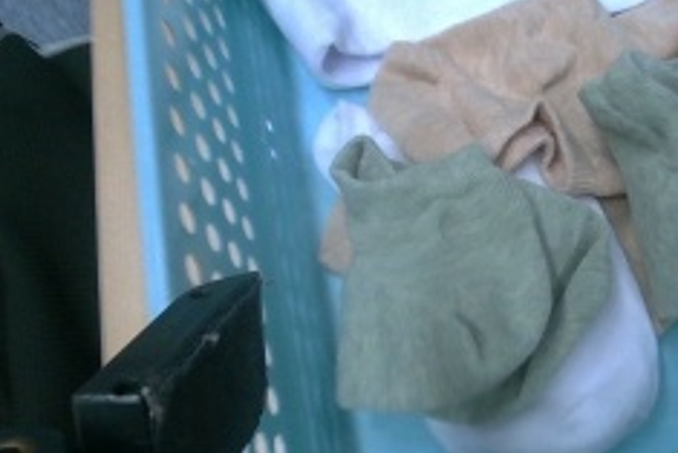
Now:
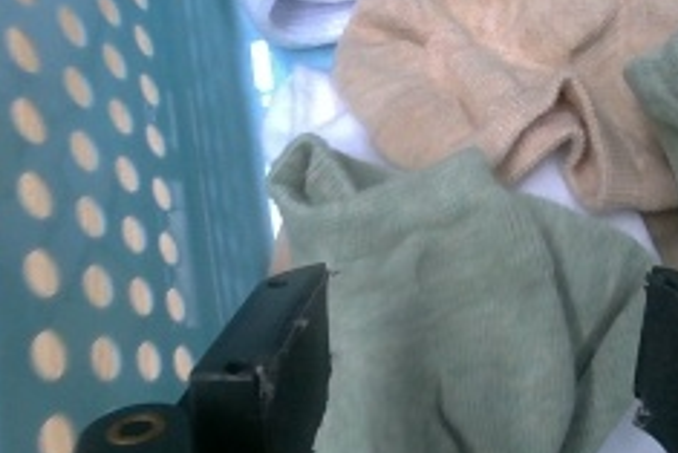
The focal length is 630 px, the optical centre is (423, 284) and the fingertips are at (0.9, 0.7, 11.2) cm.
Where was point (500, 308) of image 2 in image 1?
[497, 249]
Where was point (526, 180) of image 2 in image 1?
[514, 172]
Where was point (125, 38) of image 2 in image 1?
[219, 78]
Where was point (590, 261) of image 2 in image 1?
[559, 221]
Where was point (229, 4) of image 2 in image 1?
[286, 60]
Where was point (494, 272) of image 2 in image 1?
[493, 226]
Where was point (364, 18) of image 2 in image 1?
[391, 66]
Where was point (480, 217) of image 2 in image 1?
[483, 188]
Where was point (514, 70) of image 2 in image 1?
[503, 100]
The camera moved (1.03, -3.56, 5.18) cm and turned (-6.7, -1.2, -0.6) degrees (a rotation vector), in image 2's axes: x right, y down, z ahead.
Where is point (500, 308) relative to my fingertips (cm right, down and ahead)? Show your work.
Same point in image 1: (497, 249)
Lens distortion: small
Corrected for the turn = (497, 249) rotated by (6.7, 1.2, 0.6) degrees = (512, 175)
Shift in y = 175 - 308 = -133 px
Pixels from centre = 175 - 284 = -109 px
Depth = (focal length * move down - pixels from centre * move ahead) / shift = (630 * (-3.56) - (-109) * 5.18) / (-133) = (-2242.8 - (-564.62)) / (-133) = -1678.18 / (-133) = 12.6 cm
Right of the camera = (x - centre x) * depth / focal length = (500 - 423) * 12.6 / 630 = 1.5 cm
Down from the camera = (y - centre y) * depth / focal length = (308 - 284) * 12.6 / 630 = 0.5 cm
From the fingertips = (right, down, depth) - fingertips = (1.5, 0.5, 12.6) - (0.9, 0.7, 11.2) = (0.6, -0.2, 1.4) cm
Between the fingers? maybe
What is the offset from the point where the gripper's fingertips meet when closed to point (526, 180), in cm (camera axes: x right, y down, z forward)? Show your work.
Same point in image 1: (514, 172)
Lens distortion: small
Corrected for the turn = (514, 172) rotated by (6.7, 1.2, 0.6) degrees = (532, 95)
Shift in y = 95 - 180 = -85 px
Pixels from centre = 95 - 284 = -189 px
Depth = (focal length * move down - pixels from centre * move ahead) / shift = (630 * (-3.56) - (-189) * 5.18) / (-85) = (-2242.8 - (-979.02)) / (-85) = -1263.78 / (-85) = 14.9 cm
Right of the camera = (x - centre x) * depth / focal length = (526 - 423) * 14.9 / 630 = 2.4 cm
Down from the camera = (y - centre y) * depth / focal length = (180 - 284) * 14.9 / 630 = -2.5 cm
From the fingertips = (right, down, depth) - fingertips = (2.4, -2.5, 14.9) - (0.9, 0.7, 11.2) = (1.5, -3.2, 3.7) cm
Between the fingers? no
